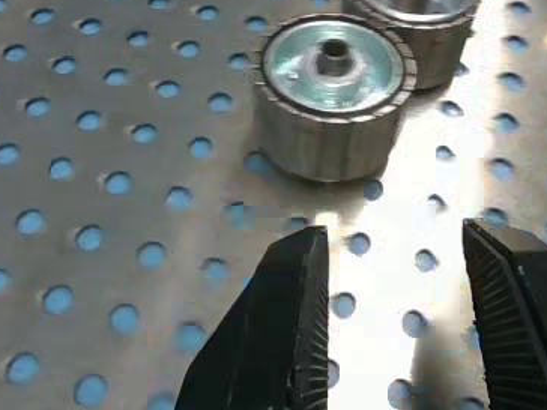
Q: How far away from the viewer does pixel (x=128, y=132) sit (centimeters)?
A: 15.4 cm
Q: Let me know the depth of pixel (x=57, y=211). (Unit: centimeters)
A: 14.4 cm
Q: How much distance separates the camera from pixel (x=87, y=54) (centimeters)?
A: 16.9 cm
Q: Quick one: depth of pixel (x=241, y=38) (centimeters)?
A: 17.0 cm
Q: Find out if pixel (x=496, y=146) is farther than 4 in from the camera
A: Yep
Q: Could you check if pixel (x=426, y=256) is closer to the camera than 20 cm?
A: Yep
